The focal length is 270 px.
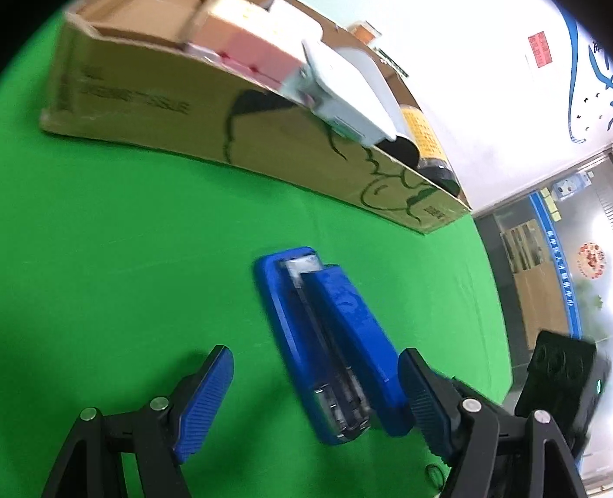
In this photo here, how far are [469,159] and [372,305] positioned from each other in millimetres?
1778

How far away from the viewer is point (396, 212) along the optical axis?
0.28 meters

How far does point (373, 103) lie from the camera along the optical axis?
15.2cm

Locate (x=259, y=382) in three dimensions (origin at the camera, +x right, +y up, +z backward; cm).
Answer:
(-2.7, -7.3, -13.3)

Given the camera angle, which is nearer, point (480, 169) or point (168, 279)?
point (168, 279)

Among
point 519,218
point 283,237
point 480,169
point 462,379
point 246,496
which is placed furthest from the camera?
point 519,218

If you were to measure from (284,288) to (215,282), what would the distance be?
0.04 m

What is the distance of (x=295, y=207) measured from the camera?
0.21m

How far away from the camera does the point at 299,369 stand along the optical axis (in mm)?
142

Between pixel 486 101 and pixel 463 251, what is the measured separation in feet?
3.83

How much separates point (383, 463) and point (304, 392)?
0.11 metres

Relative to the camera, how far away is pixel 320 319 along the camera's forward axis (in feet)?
0.52

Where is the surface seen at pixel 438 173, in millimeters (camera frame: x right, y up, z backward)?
(133, 80, -242)

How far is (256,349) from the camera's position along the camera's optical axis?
0.463 ft

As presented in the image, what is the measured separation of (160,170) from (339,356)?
160 mm

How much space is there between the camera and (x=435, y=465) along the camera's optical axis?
193 mm

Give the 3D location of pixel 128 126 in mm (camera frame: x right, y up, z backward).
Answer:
(-100, 73, -116)

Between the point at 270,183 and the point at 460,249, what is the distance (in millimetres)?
424

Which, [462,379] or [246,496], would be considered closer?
[246,496]

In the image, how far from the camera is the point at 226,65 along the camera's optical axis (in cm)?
10.7

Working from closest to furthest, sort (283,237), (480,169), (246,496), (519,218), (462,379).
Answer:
(246,496), (283,237), (462,379), (480,169), (519,218)

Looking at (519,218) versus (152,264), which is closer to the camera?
(152,264)

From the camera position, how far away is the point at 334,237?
0.22 metres
